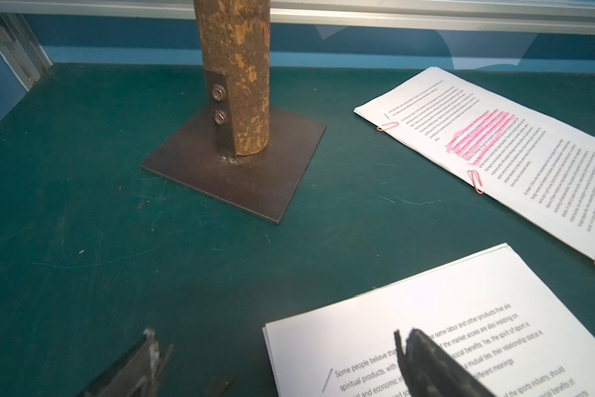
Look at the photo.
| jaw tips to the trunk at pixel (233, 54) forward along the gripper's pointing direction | 13.0 cm |
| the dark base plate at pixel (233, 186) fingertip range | 13.9 cm |
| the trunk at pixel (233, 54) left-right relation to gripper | Left |
